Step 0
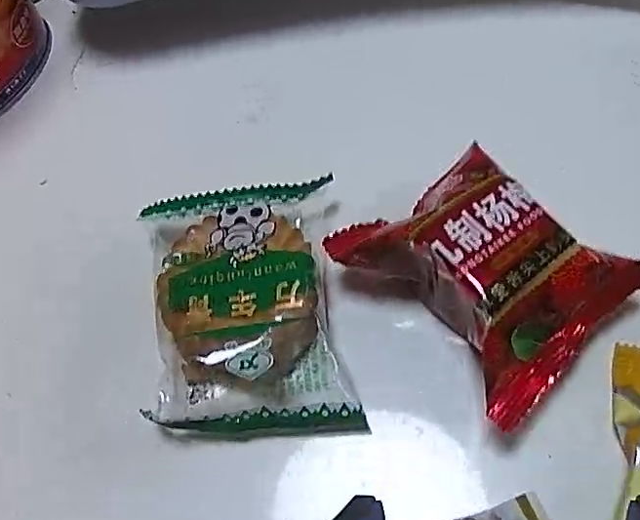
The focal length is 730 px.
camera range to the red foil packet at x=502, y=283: 18.5cm.
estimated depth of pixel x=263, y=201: 22.9cm.
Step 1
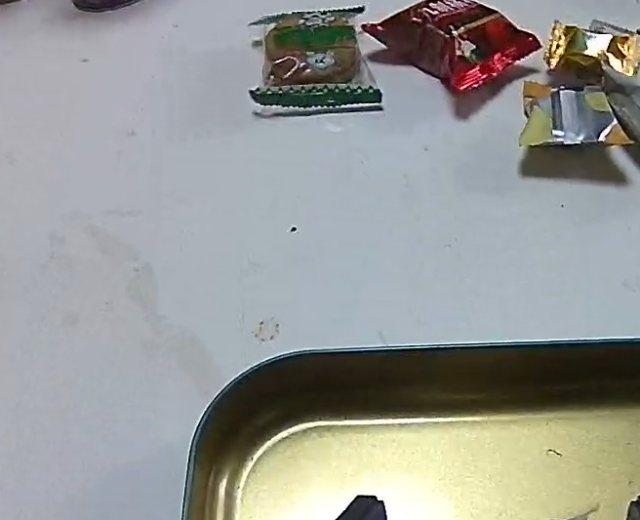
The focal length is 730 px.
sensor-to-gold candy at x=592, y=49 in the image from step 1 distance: 35.1cm.
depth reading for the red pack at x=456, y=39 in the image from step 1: 34.9cm.
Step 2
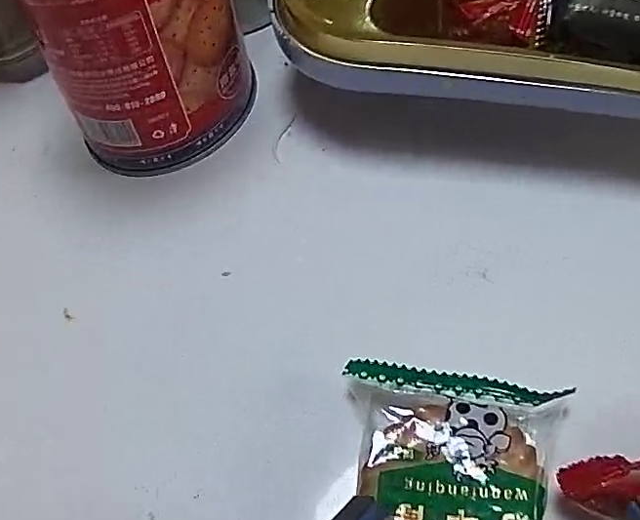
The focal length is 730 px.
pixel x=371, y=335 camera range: 23.0cm.
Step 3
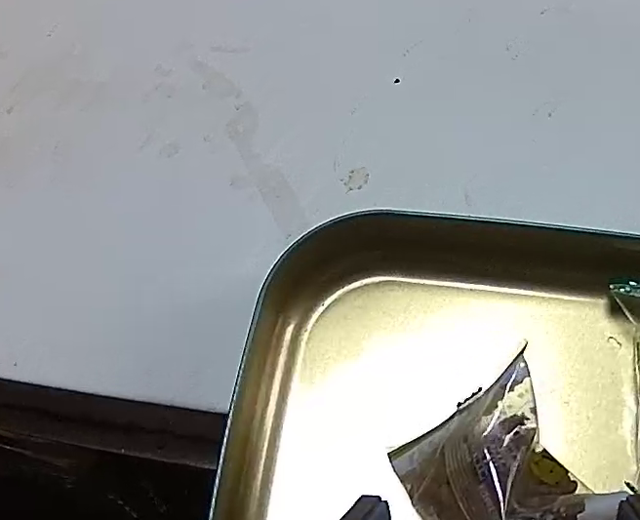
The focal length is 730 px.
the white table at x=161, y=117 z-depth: 32.7cm.
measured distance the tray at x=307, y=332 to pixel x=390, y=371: 3.3cm.
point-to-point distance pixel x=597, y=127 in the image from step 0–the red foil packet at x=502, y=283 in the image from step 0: 9.8cm.
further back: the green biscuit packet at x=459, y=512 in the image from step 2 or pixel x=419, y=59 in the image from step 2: Pixel x=419, y=59 in the image from step 2.
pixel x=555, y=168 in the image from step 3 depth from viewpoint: 27.6cm.
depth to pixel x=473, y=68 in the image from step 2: 21.9cm.
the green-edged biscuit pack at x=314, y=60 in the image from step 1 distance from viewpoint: 36.3cm.
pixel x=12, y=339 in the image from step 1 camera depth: 29.5cm.
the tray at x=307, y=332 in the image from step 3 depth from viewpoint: 25.7cm.
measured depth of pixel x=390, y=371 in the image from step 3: 24.6cm.
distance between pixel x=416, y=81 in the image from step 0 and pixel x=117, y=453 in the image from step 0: 16.8cm.
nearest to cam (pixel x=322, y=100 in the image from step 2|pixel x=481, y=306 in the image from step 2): Pixel x=481, y=306 in the image from step 2.
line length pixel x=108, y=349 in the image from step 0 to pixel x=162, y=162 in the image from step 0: 7.3cm.
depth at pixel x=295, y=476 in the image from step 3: 23.6cm.
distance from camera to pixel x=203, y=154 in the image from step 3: 31.2cm.
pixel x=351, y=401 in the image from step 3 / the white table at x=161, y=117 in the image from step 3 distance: 16.3cm.
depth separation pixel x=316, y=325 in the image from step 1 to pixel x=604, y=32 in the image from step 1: 9.7cm.
